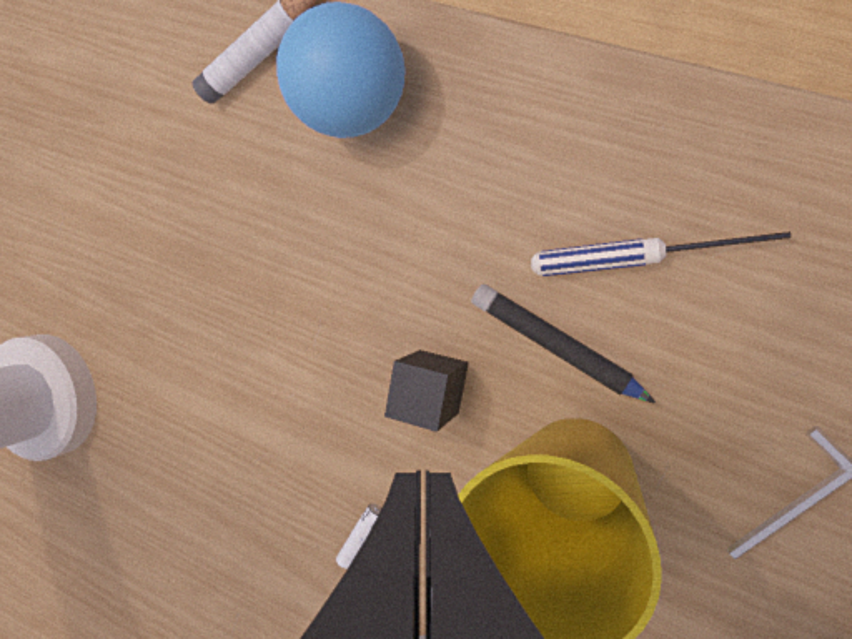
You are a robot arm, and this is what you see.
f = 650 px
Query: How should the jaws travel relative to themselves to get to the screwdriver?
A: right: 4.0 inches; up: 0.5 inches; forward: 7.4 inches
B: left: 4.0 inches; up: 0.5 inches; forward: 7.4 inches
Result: A: right: 4.0 inches; up: 0.5 inches; forward: 7.4 inches
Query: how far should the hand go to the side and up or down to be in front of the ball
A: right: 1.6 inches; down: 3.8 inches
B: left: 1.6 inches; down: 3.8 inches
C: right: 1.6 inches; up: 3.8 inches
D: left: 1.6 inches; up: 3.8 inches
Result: D: left: 1.6 inches; up: 3.8 inches
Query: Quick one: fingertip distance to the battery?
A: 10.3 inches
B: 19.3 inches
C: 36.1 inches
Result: A: 10.3 inches
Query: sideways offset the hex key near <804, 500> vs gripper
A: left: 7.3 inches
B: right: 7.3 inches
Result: B: right: 7.3 inches
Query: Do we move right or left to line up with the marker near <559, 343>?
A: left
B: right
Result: B: right
